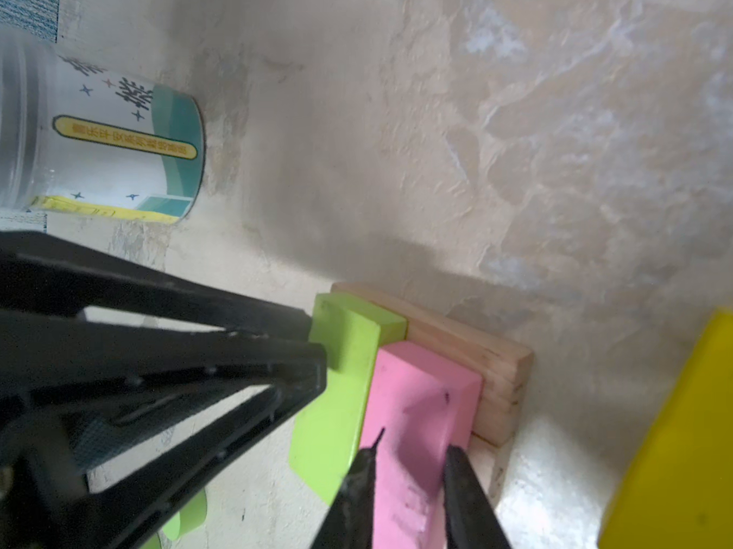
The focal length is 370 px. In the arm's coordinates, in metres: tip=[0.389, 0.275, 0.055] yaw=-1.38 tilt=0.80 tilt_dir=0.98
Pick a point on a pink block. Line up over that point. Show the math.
Pink block: pixel (424, 393)
Going straight down, the gripper lands at: (417, 465)
Offset right in the image ≈ 0.002 m
Offset up in the image ≈ 0.018 m
Image right, in the arm's axes = (cos(yaw), sin(yaw)) = (cos(-1.38), sin(-1.38)) = (0.190, -0.982)
Image up, in the arm's axes = (-sin(yaw), cos(yaw)) = (0.982, 0.190)
Move = offset right × image right + offset up × image up = 0.002 × (0.190, -0.982) + 0.018 × (0.982, 0.190) = (0.018, 0.001) m
Goal = tip + move = (0.389, 0.275) + (0.018, 0.001) = (0.407, 0.276) m
Length of the move = √(0.018² + 0.001²) = 0.018 m
Lined up before the move (within 0.02 m)? 0.018 < 0.02, so yes
